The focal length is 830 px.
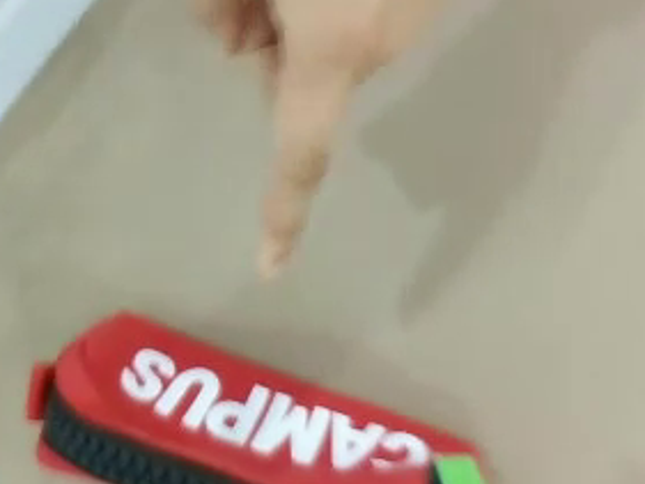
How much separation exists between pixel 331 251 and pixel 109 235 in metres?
0.127

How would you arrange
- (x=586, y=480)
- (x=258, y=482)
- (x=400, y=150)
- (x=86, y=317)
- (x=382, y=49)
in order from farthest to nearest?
(x=86, y=317) > (x=400, y=150) > (x=586, y=480) > (x=258, y=482) > (x=382, y=49)

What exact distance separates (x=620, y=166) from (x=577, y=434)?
13.1 centimetres

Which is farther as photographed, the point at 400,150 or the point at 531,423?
the point at 400,150

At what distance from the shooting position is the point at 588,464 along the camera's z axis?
387mm

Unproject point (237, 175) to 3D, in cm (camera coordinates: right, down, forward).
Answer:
(-4.5, -3.5, 43.9)

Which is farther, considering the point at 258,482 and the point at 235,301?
the point at 235,301

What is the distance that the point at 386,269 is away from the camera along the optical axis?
0.417 meters

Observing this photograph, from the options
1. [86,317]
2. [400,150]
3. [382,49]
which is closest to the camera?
[382,49]

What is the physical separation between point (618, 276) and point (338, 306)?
0.141m

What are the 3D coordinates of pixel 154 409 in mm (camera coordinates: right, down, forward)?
(-76, 77, 372)

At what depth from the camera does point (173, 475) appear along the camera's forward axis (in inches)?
12.64

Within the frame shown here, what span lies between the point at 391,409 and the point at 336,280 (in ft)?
0.231

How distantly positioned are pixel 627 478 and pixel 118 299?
0.285 metres

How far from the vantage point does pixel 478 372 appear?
403mm

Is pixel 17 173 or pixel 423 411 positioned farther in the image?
pixel 17 173

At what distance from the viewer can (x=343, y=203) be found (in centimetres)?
42.5

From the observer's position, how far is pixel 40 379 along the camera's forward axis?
37.1 centimetres

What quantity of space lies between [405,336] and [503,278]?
56 mm

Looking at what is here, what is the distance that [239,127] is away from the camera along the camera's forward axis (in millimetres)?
441

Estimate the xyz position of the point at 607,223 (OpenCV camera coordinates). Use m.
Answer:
(0.140, -0.009, 0.395)

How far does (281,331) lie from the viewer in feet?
1.401

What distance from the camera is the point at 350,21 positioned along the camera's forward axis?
0.843 ft
